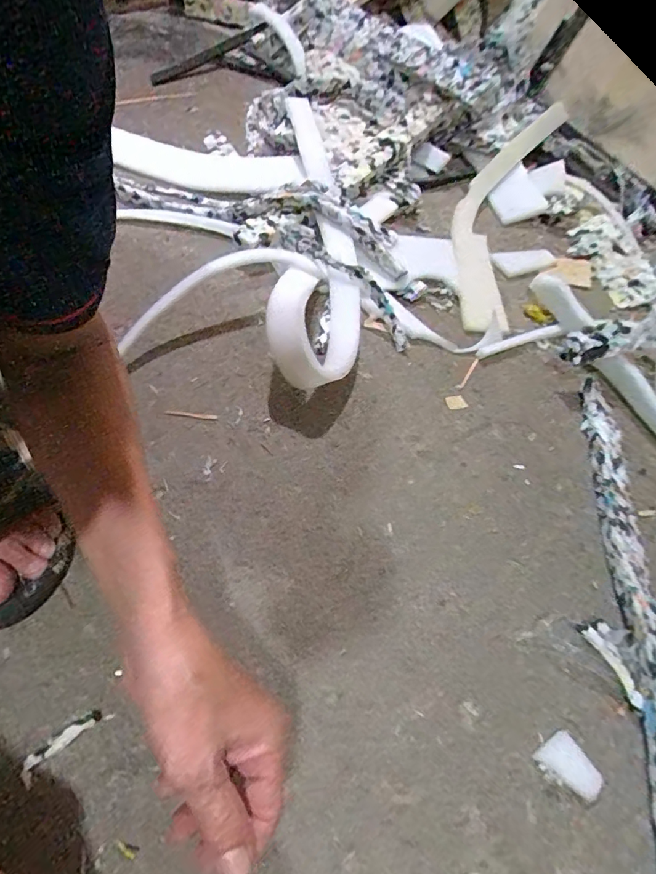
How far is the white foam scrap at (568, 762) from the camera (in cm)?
35.6
